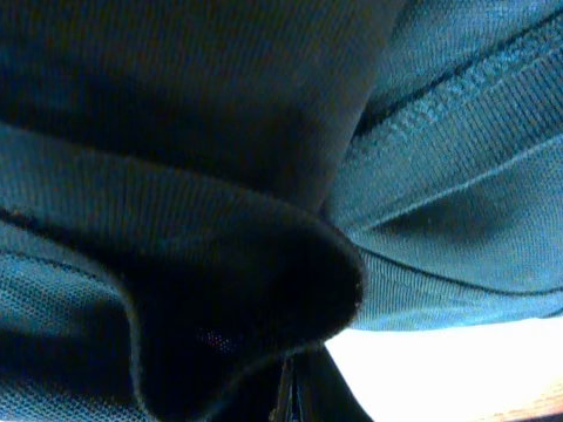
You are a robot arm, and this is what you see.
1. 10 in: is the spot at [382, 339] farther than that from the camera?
no
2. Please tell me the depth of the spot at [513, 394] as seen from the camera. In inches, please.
8.8 in
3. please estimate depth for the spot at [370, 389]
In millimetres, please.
208 mm
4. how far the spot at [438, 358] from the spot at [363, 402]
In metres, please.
0.054 m
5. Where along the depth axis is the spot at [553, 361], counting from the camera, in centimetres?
20.4 cm
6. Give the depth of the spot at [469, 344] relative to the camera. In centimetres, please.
18.6 cm
